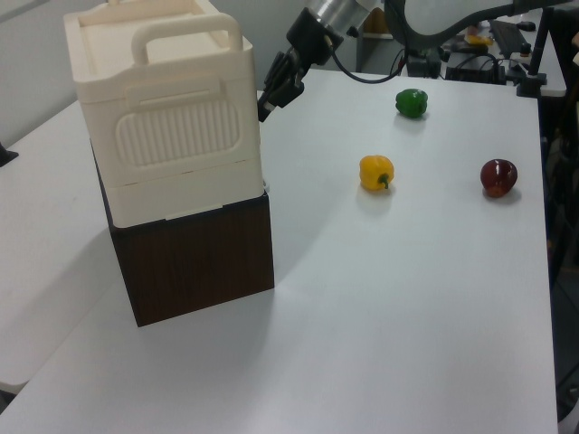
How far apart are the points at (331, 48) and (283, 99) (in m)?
0.105
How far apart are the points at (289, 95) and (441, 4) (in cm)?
25.4
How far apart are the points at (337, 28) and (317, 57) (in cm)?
5.2
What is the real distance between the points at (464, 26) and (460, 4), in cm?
3.0
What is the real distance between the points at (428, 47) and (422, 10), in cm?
5.5
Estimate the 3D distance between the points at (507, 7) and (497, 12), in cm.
1.4
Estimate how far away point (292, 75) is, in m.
0.832
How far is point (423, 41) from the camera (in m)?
0.713
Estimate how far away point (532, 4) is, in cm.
69.9
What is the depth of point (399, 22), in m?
0.705
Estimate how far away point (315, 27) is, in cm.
79.8
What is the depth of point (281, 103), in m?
0.856
